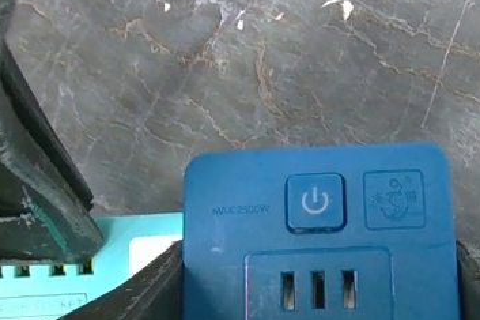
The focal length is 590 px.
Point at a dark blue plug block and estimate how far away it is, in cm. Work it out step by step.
Location: (322, 307)
Opposite edges: (183, 290), (455, 282)
Span in pixels = √((455 - 183)² + (290 - 282)²) = 272 px
Actual span ≈ 5.6 cm
Depth = focal length · actual span / span in pixels = 590 · 5.6 / 272 = 12.1 cm
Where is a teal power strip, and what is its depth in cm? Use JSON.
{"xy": [10, 298], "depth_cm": 19.0}
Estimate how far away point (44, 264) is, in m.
0.191
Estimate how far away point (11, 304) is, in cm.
18.9
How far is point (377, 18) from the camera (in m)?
0.228
